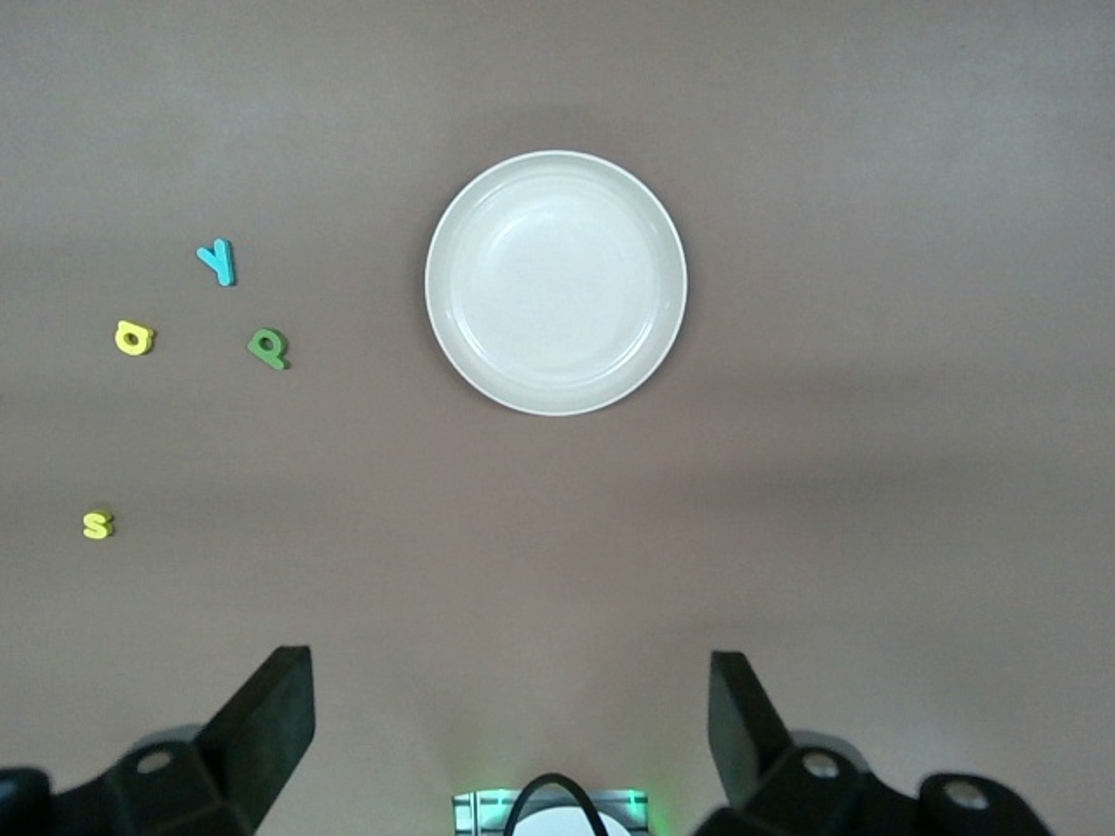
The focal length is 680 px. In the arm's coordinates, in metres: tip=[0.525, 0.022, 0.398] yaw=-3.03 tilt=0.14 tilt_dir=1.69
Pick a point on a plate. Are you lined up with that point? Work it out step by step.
Plate: at (554, 262)
Going straight down, the gripper lands at: (542, 369)
Offset right in the image ~ 0.011 m
Offset up in the image ~ 0.085 m
Image right, in the arm's axes = (cos(yaw), sin(yaw)) = (cos(-3.03), sin(-3.03)) = (-0.994, -0.111)
Image up, in the arm's axes = (-sin(yaw), cos(yaw)) = (0.111, -0.994)
Move = offset right * image right + offset up * image up = 0.011 * (-0.994, -0.111) + 0.085 * (0.111, -0.994) = (-0.001, -0.086) m
Goal = tip + move = (0.525, 0.022) + (-0.001, -0.086) = (0.524, -0.064) m
Distance to move = sqrt((-0.001)**2 + (-0.086)**2) = 0.086 m
Lined up (within 0.02 m)? 0.086 >= 0.02, so no
